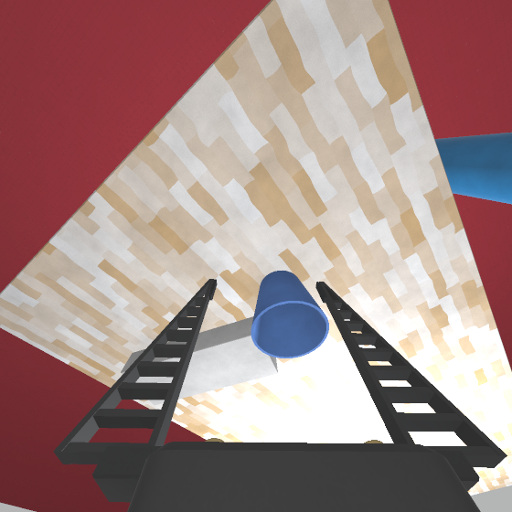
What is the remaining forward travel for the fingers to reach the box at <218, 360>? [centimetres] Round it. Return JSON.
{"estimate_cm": 10}
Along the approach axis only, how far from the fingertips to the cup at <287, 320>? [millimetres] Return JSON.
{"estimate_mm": 105}
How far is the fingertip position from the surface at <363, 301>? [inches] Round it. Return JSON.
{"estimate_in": 10}
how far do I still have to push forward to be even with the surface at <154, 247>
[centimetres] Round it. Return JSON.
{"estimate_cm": 13}
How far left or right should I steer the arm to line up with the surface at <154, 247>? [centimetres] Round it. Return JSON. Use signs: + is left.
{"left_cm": 14}
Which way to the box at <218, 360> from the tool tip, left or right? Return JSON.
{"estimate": "left"}
